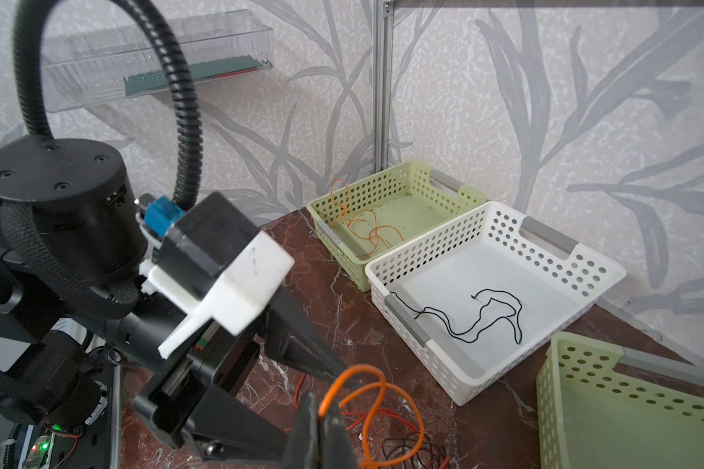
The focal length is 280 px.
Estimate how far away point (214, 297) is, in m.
0.11
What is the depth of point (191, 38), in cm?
49.7
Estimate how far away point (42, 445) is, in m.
0.39
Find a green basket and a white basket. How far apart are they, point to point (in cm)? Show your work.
Green basket: at (628, 434), depth: about 32.2 cm
White basket: at (474, 254), depth: about 54.2 cm
Difference in the image plane: about 18.9 cm
Depth difference = 54.2 - 32.2 = 22.0 cm
Distance = sqrt(difference in the image plane^2 + depth difference^2) = sqrt(18.9^2 + 22.0^2) = 29.0 cm
